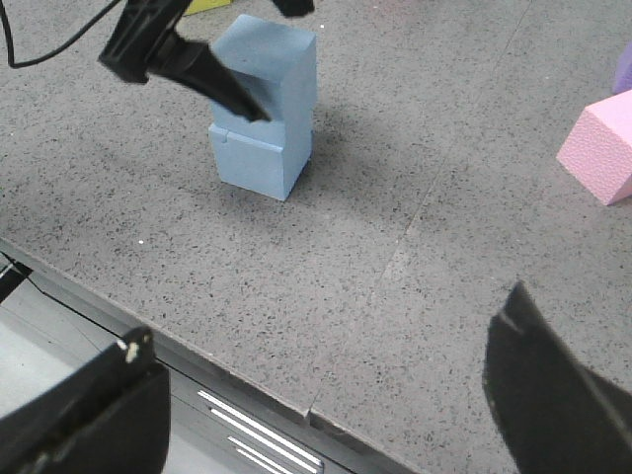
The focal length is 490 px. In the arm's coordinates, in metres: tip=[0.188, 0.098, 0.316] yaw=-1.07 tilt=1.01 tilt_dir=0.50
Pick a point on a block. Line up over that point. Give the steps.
Block: pixel (595, 152)
Where the gripper would land: below the picture
Gap right in the picture ≈ 0.220 m
Gap up in the picture ≈ 0.235 m
Picture right, in the arm's axes = (cos(yaw), sin(yaw)) = (cos(-1.07), sin(-1.07)) = (0.480, -0.877)
Picture up, in the arm's axes = (-sin(yaw), cos(yaw)) = (0.877, 0.480)
Move = gap right × picture right + gap up × picture up = 0.220 × (0.480, -0.877) + 0.235 × (0.877, 0.480) = (0.312, -0.080) m
Goal = tip + move = (0.188, 0.098) + (0.312, -0.080) = (0.500, 0.018) m
Distance to move = √(0.312² + (-0.080)²) = 0.322 m
Lined up already (within 0.02 m)? 0.322 ≥ 0.02, so no
